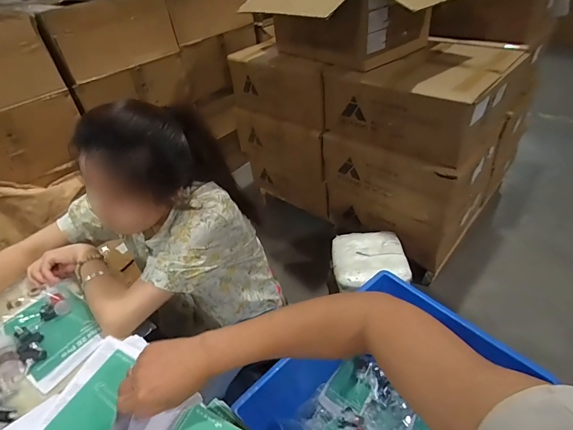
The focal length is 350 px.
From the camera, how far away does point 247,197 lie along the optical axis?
1.98m

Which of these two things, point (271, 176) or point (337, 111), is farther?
point (271, 176)

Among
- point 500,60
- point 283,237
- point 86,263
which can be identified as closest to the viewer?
point 86,263

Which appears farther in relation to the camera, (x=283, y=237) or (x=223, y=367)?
(x=283, y=237)

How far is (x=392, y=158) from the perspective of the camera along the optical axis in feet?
3.94

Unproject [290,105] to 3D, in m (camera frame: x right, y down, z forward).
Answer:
(0.016, -0.445, 1.406)

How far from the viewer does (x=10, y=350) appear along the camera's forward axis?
56.7 cm

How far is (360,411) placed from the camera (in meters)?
1.10

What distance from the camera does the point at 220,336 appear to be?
0.42 metres

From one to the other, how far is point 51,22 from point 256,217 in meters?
1.24

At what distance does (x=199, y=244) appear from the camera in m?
0.66

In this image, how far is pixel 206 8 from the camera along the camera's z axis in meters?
1.70

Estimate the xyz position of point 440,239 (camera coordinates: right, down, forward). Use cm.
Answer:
(56.4, 9.1, 127.0)

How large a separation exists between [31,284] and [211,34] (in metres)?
1.53

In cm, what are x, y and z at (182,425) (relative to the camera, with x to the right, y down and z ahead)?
(-12.7, 25.6, 42.2)

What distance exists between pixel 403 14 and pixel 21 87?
138.2 centimetres

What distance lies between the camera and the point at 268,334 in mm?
419

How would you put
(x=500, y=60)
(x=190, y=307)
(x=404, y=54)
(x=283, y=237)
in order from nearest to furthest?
(x=190, y=307), (x=500, y=60), (x=404, y=54), (x=283, y=237)

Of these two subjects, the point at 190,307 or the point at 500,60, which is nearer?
the point at 190,307

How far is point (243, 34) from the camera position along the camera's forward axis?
2.00 m

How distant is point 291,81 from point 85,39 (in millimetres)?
827

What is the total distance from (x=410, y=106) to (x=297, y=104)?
0.46 m

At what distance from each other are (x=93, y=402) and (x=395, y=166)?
1071 mm
